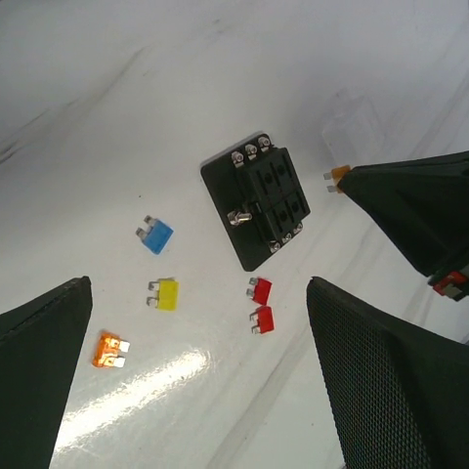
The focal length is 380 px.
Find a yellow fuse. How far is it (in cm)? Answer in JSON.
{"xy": [166, 287], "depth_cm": 24.5}
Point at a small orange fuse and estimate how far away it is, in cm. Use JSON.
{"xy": [110, 344], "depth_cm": 22.4}
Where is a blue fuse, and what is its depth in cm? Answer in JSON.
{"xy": [157, 234], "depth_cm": 24.3}
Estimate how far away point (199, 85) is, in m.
0.27
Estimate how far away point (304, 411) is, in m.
0.32
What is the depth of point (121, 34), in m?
0.23
